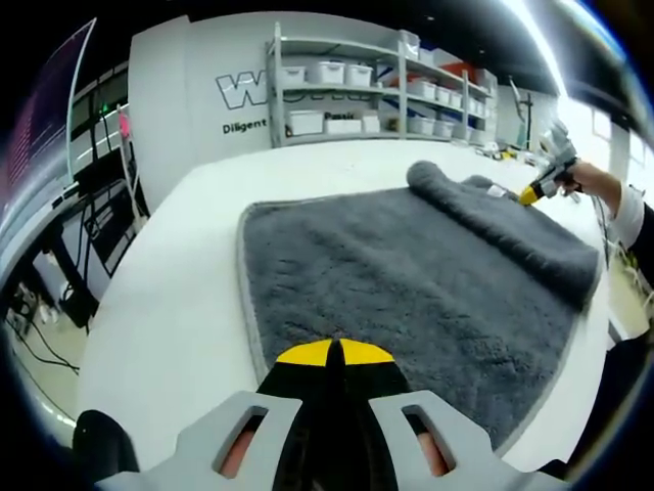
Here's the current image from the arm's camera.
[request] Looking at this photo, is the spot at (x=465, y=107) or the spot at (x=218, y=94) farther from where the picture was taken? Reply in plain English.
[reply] the spot at (x=465, y=107)
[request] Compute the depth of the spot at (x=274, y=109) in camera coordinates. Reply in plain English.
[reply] Around 2.07 m.
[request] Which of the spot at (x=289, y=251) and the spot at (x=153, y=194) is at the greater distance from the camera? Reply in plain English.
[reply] I'd go with the spot at (x=153, y=194).
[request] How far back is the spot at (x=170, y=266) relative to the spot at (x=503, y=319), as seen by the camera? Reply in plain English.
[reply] 0.08 m, approximately.
